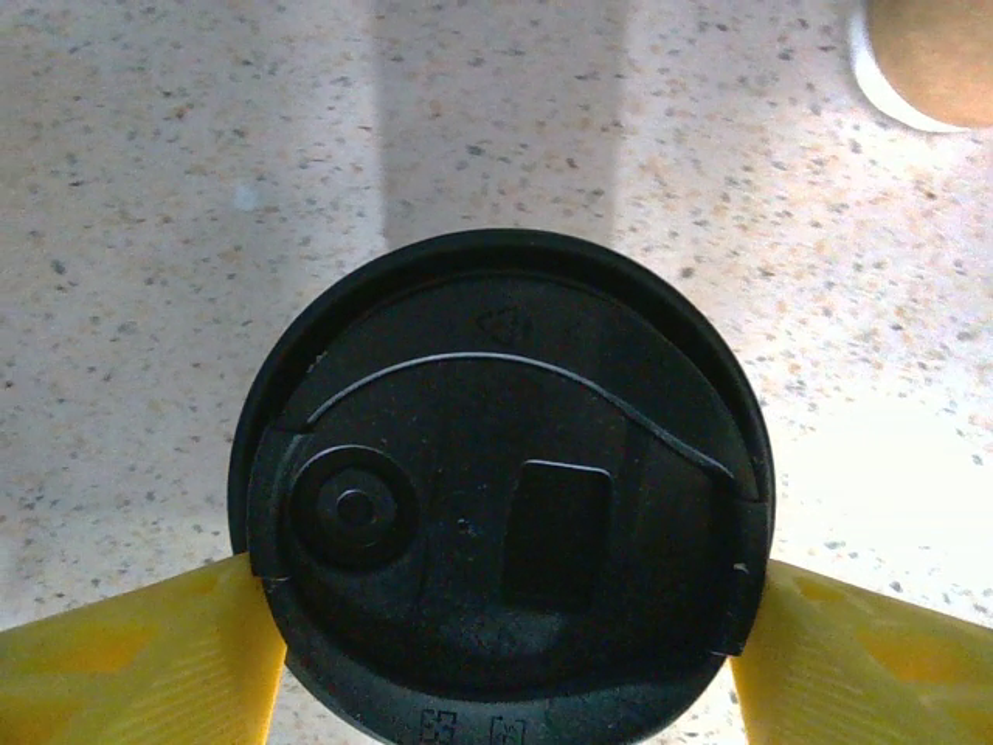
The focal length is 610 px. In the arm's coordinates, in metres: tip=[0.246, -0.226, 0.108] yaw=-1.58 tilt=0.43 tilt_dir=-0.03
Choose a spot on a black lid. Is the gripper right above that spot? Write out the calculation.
Black lid: pixel (501, 481)
Where the gripper would land: (504, 593)
Offset right in the picture ≈ -0.001 m
Offset up in the picture ≈ 0.019 m
Picture right, in the arm's axes = (cos(yaw), sin(yaw)) = (cos(-1.58), sin(-1.58)) = (-0.009, -1.000)
Picture up, in the arm's axes = (-sin(yaw), cos(yaw)) = (1.000, -0.009)
Move = offset right × picture right + offset up × picture up = -0.001 × (-0.009, -1.000) + 0.019 × (1.000, -0.009) = (0.019, 0.001) m
Target = tip + move = (0.246, -0.226) + (0.019, 0.001) = (0.265, -0.225) m
Length of the move = √(0.019² + 0.001²) = 0.019 m
Lined up (within 0.02 m)? 0.019 < 0.02, so yes
